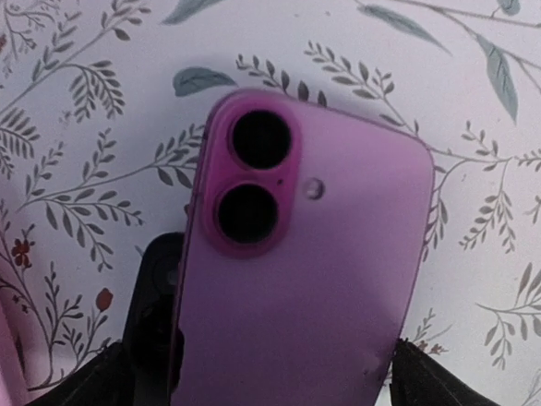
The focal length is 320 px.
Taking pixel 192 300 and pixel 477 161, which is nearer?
pixel 192 300

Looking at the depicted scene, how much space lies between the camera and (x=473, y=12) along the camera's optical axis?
103mm

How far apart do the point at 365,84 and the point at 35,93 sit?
0.140 metres

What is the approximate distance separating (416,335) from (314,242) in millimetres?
59

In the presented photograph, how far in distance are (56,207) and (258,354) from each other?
9.5 centimetres

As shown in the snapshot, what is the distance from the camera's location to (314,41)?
10.5 centimetres

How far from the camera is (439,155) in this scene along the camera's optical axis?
102mm

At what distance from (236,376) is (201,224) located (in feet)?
0.154

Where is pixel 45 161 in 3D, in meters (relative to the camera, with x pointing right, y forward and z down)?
(-0.093, 0.107, -0.018)

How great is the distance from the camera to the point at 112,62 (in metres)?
0.107

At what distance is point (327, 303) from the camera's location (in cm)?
8.6

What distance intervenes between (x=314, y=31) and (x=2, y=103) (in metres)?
0.148

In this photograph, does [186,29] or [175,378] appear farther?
[186,29]

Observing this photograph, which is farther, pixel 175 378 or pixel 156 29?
pixel 156 29

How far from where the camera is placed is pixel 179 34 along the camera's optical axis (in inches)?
4.20

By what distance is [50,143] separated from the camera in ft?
0.353

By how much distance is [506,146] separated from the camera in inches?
3.99

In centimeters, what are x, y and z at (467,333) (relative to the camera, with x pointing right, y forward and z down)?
(7.8, 10.0, 5.1)

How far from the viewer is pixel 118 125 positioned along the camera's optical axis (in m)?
0.106

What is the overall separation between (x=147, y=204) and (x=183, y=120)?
0.032 metres

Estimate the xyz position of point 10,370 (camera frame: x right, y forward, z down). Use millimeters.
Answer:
(-99, 79, 64)
